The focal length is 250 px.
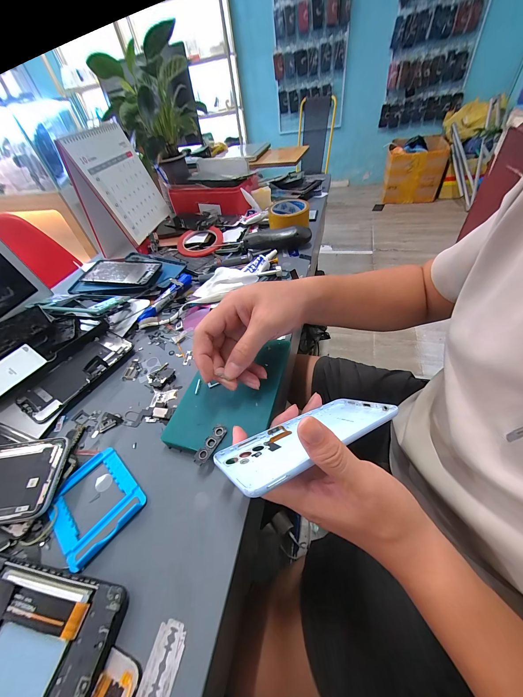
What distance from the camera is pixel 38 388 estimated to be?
332mm

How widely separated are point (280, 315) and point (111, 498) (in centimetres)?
24.2

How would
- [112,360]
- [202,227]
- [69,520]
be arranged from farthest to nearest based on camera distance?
[202,227], [112,360], [69,520]

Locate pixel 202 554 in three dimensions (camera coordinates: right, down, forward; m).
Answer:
(-0.049, 0.171, 0.204)

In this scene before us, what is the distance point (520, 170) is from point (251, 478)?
1.604 meters

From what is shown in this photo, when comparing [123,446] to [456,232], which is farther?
[456,232]

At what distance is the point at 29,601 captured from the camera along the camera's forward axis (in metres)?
0.181

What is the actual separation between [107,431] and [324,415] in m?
0.252

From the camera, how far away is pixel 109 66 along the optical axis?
615mm

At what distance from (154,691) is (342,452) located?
0.195 meters

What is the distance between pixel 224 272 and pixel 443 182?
103.12 inches

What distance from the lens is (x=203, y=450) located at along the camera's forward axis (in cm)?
24.4

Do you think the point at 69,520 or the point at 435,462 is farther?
the point at 435,462

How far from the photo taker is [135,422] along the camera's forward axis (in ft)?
0.970

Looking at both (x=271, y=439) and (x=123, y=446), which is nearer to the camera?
(x=271, y=439)

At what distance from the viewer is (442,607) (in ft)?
0.532

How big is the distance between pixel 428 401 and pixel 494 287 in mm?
179

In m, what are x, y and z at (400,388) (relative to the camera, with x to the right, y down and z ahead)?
(0.285, 0.081, 0.504)

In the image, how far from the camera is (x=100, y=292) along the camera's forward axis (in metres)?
0.468

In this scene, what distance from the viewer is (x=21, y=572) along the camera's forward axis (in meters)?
0.197

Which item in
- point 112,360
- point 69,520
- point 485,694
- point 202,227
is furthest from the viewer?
point 202,227

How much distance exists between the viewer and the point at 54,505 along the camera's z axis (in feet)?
0.783

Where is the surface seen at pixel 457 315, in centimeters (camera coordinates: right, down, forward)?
(22.3, -3.8, 28.1)
